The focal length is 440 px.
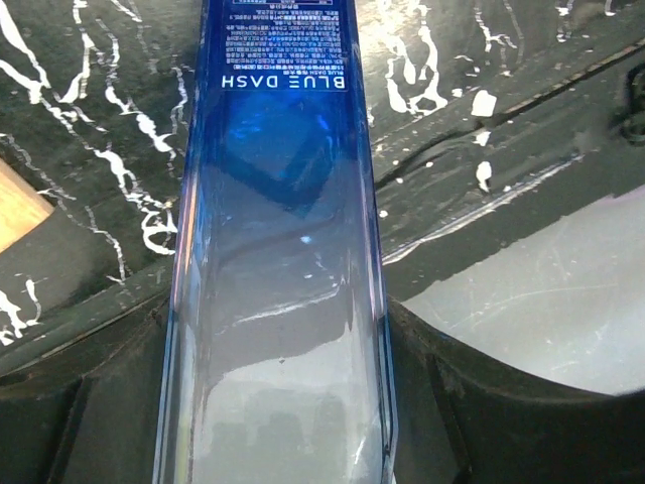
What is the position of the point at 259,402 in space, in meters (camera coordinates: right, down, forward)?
(-0.016, 0.040, 0.106)

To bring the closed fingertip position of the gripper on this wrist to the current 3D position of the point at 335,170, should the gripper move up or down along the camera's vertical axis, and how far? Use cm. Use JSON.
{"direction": "up", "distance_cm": 4.1}

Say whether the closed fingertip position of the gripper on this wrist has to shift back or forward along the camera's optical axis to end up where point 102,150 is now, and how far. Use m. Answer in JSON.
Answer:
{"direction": "forward", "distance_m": 0.127}

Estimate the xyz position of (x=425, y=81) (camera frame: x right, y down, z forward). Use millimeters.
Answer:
(73, -115, 319)

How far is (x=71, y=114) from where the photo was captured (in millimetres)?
259

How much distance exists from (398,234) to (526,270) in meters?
0.152

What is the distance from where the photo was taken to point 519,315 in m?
0.472

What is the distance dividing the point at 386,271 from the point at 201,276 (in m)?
0.290

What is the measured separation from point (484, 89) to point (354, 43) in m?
0.216

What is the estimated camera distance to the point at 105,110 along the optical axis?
0.264m

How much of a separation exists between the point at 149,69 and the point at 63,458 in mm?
253

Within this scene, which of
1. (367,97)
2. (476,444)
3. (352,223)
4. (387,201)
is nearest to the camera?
(476,444)

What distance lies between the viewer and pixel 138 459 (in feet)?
0.303

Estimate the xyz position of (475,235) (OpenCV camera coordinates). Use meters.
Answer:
(0.135, -0.006, 0.401)

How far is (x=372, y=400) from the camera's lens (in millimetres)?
110

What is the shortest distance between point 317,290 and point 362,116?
2.42 inches

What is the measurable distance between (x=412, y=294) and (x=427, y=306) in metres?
0.025

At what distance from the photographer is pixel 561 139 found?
0.381 meters

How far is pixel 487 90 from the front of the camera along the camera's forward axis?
1.114 feet

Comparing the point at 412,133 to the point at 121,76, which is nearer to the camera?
the point at 121,76

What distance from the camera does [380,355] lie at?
0.377 ft

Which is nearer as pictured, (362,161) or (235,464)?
(235,464)

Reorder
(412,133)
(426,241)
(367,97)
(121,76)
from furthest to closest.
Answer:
(426,241), (412,133), (367,97), (121,76)

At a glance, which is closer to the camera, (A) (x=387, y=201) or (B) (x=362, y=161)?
(B) (x=362, y=161)

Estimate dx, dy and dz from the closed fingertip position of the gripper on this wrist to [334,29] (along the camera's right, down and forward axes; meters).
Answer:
(0.019, -0.095, 0.009)

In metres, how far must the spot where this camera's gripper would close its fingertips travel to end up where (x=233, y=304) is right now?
0.035

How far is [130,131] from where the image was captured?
27.5cm
